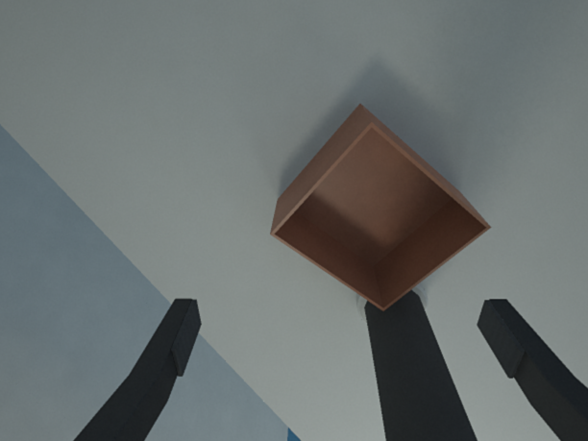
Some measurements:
Q: Is the surface at (154, 94) set back farther from the camera than the surface at (5, 368)?
A: no
Q: Can you tell how far the bin seen at (374, 212) is from the camera? No need to be exact. Write numbers in words.
A: thirty-nine centimetres
Q: If you stretched a string from the surface at (325, 112) straight to the bin seen at (374, 212), how long would it be? No need to be exact. Write numbers in words.
A: thirteen centimetres
Q: Looking at this photo, what's the depth of the surface at (290, 326)? No need to be exact. Write numbers in words.
A: forty-nine centimetres
